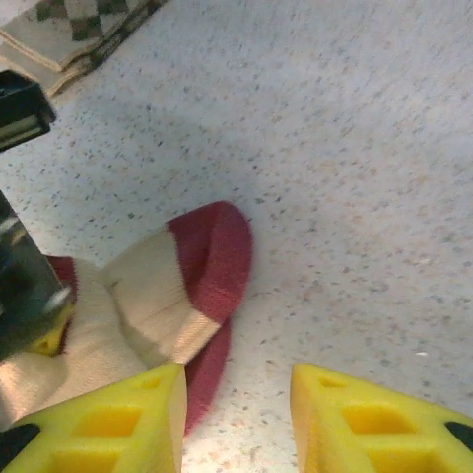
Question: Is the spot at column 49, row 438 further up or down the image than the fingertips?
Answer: down

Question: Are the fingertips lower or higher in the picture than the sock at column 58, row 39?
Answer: lower

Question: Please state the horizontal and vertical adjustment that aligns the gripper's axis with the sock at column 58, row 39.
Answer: left: 12.2 centimetres, up: 8.0 centimetres

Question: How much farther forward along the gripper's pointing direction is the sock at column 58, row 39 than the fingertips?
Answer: about 22.9 centimetres

